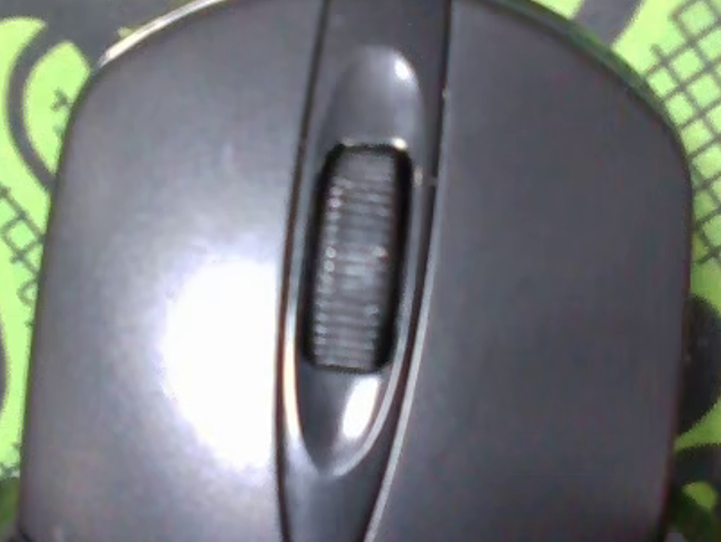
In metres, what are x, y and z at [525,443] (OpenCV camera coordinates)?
(0.014, 0.015, 0.094)

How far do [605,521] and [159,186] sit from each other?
48 mm

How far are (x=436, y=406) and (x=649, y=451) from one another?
20 mm

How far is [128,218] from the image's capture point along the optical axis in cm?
9.5

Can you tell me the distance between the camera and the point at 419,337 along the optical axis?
0.09 metres

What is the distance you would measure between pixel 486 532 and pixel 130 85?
50 millimetres

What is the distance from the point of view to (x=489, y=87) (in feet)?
0.32

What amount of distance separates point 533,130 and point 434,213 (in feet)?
0.04

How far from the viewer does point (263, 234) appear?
0.305ft

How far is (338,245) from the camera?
9.3cm

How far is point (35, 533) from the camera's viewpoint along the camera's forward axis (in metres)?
0.10

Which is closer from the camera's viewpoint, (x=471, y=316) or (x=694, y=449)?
(x=471, y=316)

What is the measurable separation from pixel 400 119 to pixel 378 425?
0.03 metres

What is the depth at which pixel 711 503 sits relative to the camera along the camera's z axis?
0.470 feet

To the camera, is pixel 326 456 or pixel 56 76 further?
pixel 56 76

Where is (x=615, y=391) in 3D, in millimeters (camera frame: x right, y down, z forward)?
(22, 10, 97)

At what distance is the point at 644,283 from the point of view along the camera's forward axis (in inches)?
3.87

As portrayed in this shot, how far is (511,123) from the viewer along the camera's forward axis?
96 millimetres

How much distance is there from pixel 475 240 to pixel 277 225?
0.02m

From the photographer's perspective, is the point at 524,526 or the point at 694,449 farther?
the point at 694,449

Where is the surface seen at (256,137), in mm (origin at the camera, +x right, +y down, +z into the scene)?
(-9, -12, 94)
